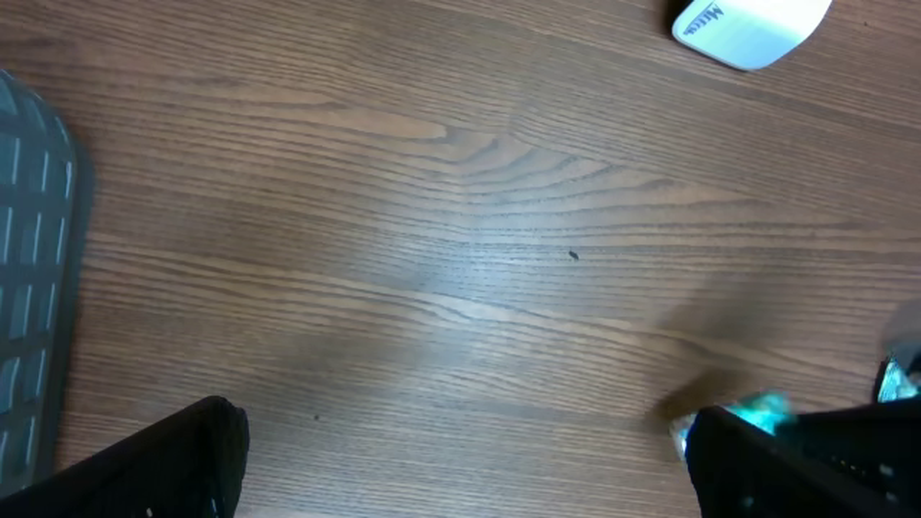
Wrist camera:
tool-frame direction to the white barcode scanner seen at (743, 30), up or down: up
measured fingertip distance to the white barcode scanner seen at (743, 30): 15.1in
